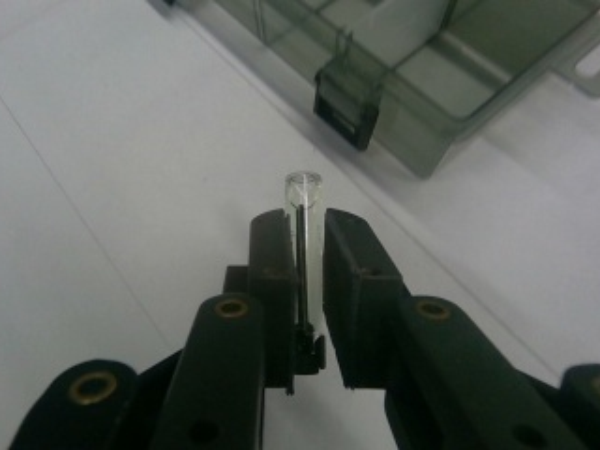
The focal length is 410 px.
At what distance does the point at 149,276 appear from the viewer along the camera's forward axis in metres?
0.149

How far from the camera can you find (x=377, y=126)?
15.1 centimetres

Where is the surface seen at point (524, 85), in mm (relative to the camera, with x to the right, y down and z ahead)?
(69, -44, 132)

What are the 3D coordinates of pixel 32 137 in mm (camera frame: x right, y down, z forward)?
(-119, -39, 172)

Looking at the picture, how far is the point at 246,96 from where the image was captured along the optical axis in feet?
0.584

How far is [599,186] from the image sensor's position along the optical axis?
0.527ft

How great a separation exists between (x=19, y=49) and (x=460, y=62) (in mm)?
208

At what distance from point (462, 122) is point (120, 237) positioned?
4.99 inches

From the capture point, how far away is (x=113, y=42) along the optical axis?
0.626ft

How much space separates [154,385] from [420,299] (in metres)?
0.048

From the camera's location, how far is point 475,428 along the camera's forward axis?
4.9 cm

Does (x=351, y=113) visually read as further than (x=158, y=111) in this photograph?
No

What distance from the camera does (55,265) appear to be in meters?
0.151

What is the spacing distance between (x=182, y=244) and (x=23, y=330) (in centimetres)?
6.6

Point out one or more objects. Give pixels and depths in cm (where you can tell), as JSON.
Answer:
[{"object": "small clear tube", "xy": [302, 192]}, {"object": "black latch", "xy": [347, 105], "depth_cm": 14.5}]

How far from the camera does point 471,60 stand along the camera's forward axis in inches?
7.11

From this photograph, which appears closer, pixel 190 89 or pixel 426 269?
pixel 426 269

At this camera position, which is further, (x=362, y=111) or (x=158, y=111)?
(x=158, y=111)
